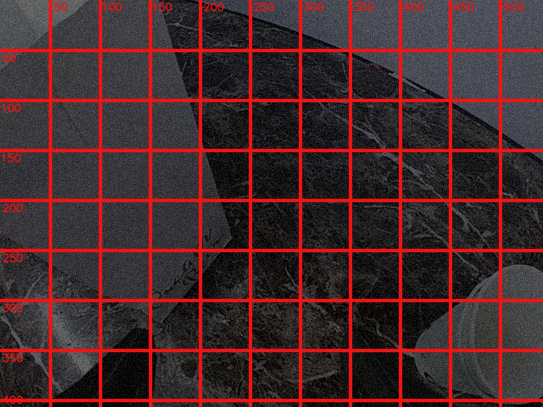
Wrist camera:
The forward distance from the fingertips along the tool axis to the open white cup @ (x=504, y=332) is 1.9 cm.
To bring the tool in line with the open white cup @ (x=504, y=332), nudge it right.
